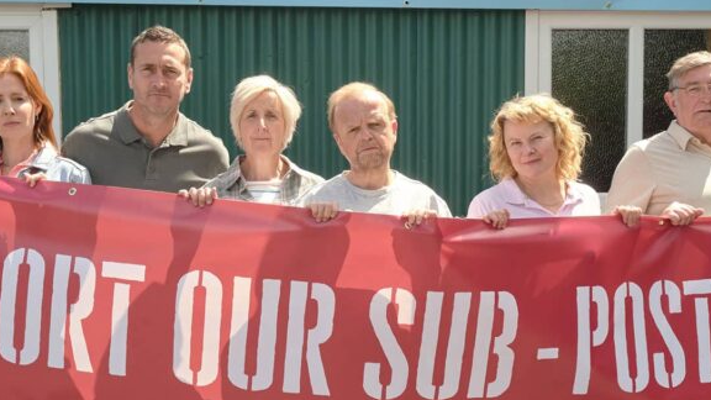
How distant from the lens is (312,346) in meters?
3.28

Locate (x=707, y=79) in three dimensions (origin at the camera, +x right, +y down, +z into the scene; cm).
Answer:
(140, -48, 363)

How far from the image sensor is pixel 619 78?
4.86 m

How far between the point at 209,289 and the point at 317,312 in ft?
1.33

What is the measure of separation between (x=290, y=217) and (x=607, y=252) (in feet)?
3.90

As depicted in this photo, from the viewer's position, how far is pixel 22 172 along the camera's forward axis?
11.4 feet

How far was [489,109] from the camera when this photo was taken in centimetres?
485

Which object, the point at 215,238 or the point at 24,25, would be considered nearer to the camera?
the point at 215,238

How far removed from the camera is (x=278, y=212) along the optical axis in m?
3.31

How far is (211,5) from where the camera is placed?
4675 millimetres

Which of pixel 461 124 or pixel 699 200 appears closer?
pixel 699 200

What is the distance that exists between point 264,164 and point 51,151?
0.85 meters

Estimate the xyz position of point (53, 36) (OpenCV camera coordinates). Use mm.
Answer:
(-1546, -837, 4721)

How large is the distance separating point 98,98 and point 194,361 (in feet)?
6.68

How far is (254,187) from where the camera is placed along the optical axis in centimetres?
345

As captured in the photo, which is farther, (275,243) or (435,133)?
(435,133)

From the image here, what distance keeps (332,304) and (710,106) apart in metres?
1.71

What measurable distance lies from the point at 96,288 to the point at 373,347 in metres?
1.03

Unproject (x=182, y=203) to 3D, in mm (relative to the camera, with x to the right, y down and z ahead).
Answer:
(-636, 12, 3356)

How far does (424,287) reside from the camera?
329 centimetres

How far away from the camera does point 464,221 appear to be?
3281 millimetres
